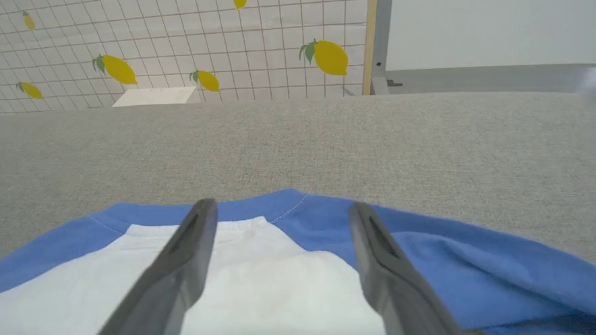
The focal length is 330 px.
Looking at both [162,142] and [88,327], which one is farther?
[162,142]

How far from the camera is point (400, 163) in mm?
275

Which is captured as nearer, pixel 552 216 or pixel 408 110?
pixel 552 216

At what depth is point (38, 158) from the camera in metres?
0.318

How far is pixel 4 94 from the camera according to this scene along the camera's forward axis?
979mm

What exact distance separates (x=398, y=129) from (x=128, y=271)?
0.250 m

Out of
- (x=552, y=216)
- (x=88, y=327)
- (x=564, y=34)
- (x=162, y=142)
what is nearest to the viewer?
(x=88, y=327)

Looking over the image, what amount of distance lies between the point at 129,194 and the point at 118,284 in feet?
0.309

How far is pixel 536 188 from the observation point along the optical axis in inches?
9.80

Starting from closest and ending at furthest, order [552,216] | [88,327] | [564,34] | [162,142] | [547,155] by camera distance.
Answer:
[88,327]
[552,216]
[547,155]
[162,142]
[564,34]

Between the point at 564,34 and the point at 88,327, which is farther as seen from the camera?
the point at 564,34

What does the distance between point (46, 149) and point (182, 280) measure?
13.85 inches

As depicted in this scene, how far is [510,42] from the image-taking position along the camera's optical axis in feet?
3.100

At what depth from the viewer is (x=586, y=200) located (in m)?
0.239

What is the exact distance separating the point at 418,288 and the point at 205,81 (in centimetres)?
90.1

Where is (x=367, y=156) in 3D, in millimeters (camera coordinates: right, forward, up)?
(57, 284, 9)

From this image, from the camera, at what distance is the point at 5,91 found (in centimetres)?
97.2

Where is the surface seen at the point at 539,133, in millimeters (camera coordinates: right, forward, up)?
(208, 301, 30)

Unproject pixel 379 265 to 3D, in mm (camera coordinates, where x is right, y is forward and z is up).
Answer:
(20, 83, -24)

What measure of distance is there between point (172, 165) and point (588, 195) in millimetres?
320

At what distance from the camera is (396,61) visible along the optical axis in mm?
1005

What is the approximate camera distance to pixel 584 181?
0.253 meters

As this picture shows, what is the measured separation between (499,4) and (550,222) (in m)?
0.875
